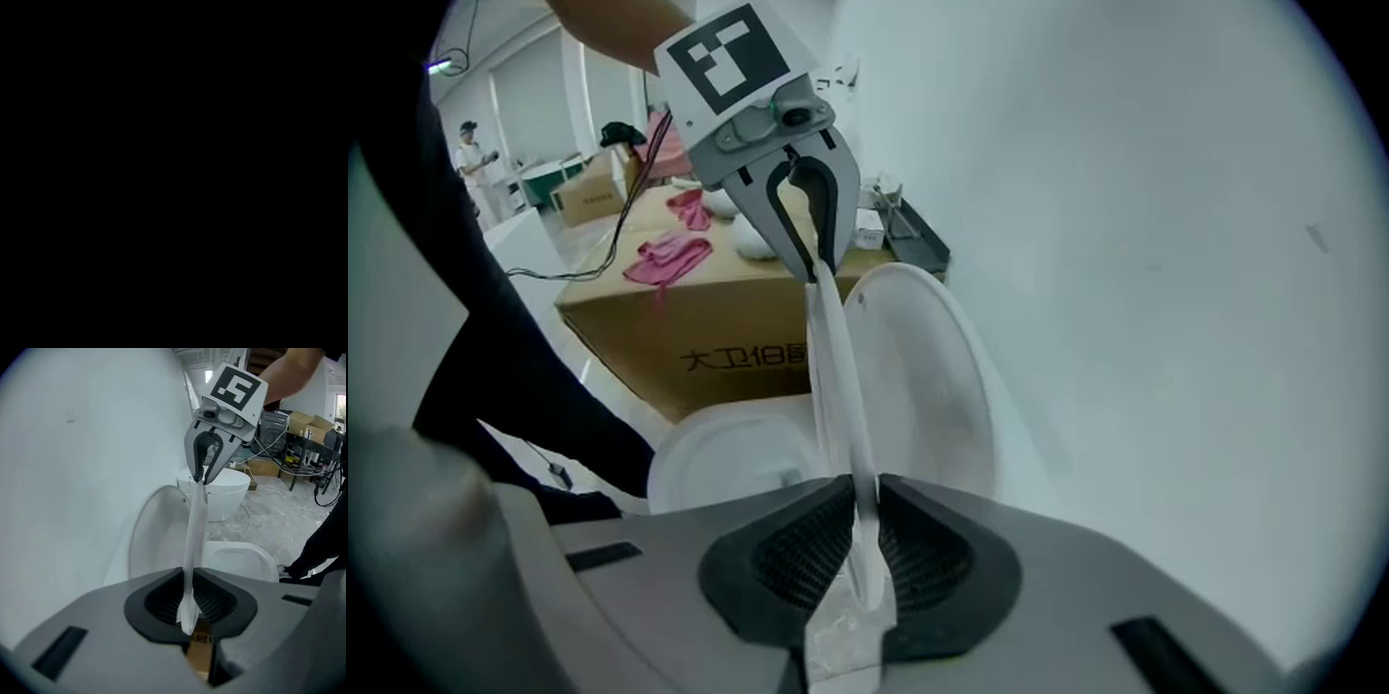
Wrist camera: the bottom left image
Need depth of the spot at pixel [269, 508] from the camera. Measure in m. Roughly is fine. About 0.91 m
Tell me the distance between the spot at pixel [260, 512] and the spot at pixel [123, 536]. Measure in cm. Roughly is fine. About 133 cm
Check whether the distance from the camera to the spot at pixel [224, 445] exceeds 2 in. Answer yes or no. Yes
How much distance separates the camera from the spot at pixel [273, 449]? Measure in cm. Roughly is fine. About 118 cm
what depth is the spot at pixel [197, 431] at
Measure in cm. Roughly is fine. About 14 cm
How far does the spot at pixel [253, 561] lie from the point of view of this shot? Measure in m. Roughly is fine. About 0.43 m
